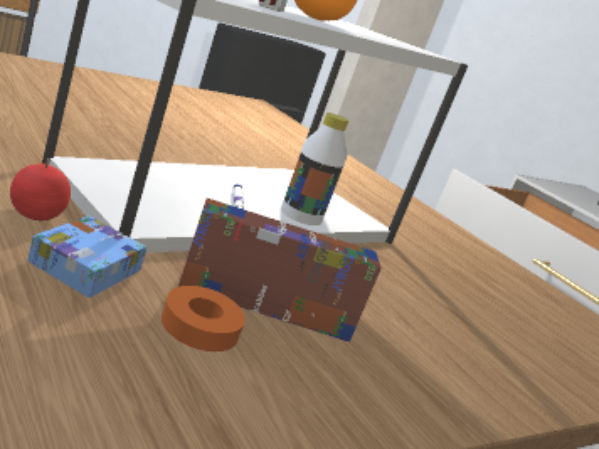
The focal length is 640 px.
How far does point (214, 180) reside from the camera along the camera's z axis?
2.894 feet

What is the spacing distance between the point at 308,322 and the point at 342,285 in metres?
0.050

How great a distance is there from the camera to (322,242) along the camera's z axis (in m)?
0.620

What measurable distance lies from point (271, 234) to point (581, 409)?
1.166ft

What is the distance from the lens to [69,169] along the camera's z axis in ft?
2.438

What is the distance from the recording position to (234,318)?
569mm

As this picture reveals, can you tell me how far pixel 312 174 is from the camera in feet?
2.705

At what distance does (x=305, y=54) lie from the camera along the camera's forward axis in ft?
9.297

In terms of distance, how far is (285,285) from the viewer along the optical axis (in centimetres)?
62.1

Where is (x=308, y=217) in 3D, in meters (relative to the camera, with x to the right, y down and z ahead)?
(0.011, -0.009, 0.846)

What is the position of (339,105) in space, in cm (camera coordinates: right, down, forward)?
(14.3, -43.8, 237.1)

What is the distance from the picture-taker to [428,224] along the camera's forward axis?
109.8 centimetres

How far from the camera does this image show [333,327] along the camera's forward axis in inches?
25.15

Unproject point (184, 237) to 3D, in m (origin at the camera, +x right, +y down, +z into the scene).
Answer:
(-0.124, 0.015, 0.686)

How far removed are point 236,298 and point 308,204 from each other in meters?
0.245
